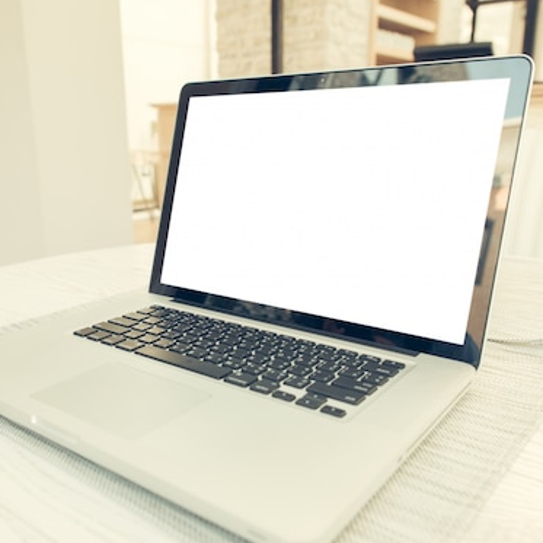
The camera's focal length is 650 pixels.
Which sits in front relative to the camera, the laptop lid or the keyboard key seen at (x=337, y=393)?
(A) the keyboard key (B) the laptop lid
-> A
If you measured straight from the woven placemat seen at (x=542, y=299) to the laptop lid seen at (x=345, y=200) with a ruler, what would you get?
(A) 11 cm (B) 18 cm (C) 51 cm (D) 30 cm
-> D
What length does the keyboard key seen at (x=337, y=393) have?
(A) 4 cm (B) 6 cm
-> A
